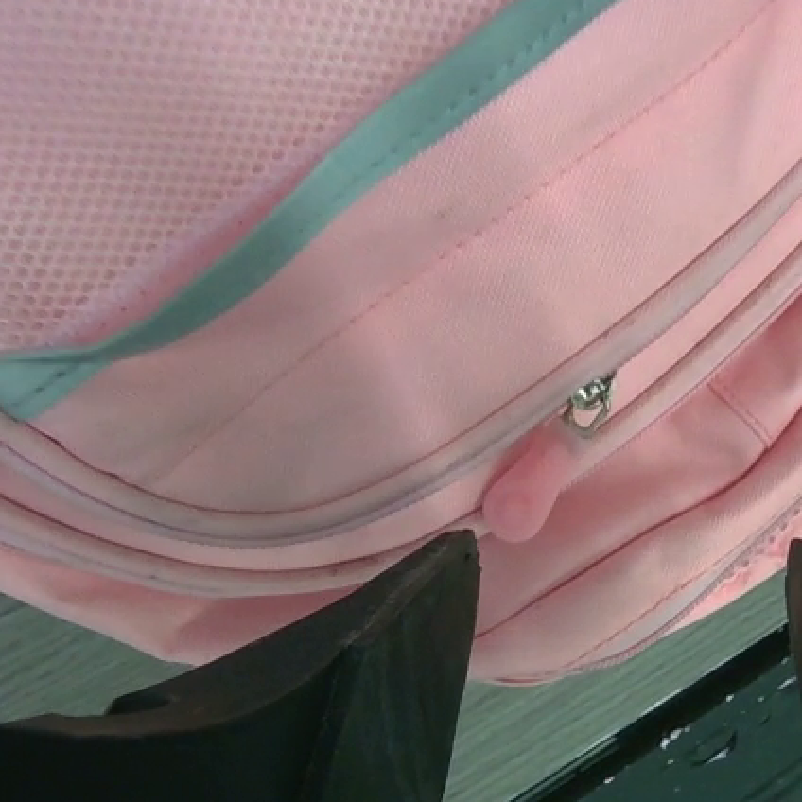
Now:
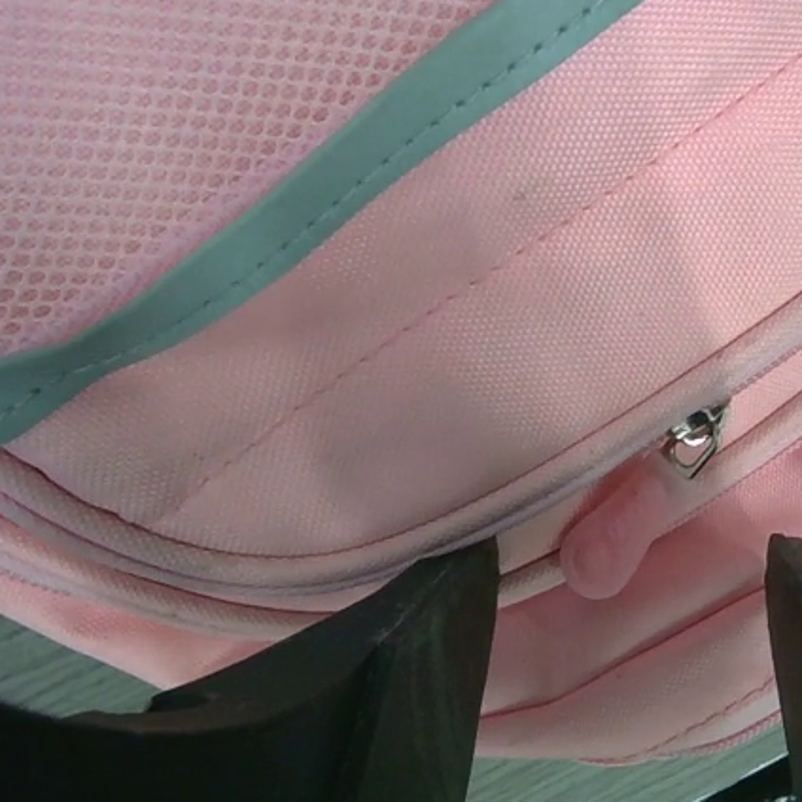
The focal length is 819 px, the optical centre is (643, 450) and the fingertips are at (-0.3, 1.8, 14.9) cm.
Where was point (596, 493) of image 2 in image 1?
[511, 454]
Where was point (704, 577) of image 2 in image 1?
[604, 521]
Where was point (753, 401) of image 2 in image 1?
[635, 374]
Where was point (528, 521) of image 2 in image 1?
[459, 479]
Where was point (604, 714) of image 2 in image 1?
[522, 641]
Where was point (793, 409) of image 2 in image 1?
[669, 379]
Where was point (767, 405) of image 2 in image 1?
[647, 377]
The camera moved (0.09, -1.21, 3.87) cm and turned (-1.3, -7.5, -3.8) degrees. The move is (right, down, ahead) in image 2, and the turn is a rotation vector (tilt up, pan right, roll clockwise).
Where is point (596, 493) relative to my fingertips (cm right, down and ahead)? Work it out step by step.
Match in image 1: (511, 454)
Lens distortion: small
Without the rotation = (511, 454) rotated by (1.3, 7.5, 3.8) degrees = (620, 430)
Parallax in y = 430 - 493 = -63 px
Pixels from centre = 430 - 450 = -20 px
Depth = (focal length · move down - pixels from centre · move ahead) / parallax = (819 · (-1.21) - (-20) · 3.87) / (-63) = (-990.99 - (-77.4)) / (-63) = -913.59 / (-63) = 14.5 cm
Right of the camera = (x - centre x) · depth / focal length = (596 - 643) · 14.5 / 819 = -0.8 cm
Down from the camera = (y - centre y) · depth / focal length = (493 - 450) · 14.5 / 819 = 0.8 cm
From the fingertips = (right, down, depth) - fingertips = (-0.8, 0.8, 14.5) - (-0.3, 1.8, 14.9) = (-0.5, -1.0, -0.4) cm
Between the fingers? maybe
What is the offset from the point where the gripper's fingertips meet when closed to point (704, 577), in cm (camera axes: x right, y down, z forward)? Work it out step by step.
Match in image 1: (604, 521)
Lens distortion: small
Without the rotation = (604, 521) rotated by (1.3, 7.5, 3.8) degrees = (707, 503)
Parallax in y = 503 - 577 = -74 px
Pixels from centre = 503 - 450 = 53 px
Depth = (focal length · move down - pixels from centre · move ahead) / parallax = (819 · (-1.21) - 53 · 3.87) / (-74) = (-990.99 - 205.11) / (-74) = -1196.1 / (-74) = 16.2 cm
Right of the camera = (x - centre x) · depth / focal length = (704 - 643) · 16.2 / 819 = 1.2 cm
Down from the camera = (y - centre y) · depth / focal length = (577 - 450) · 16.2 / 819 = 2.5 cm
From the fingertips = (right, down, depth) - fingertips = (1.2, 2.5, 16.2) - (-0.3, 1.8, 14.9) = (1.5, 0.7, 1.3) cm
Between the fingers? maybe
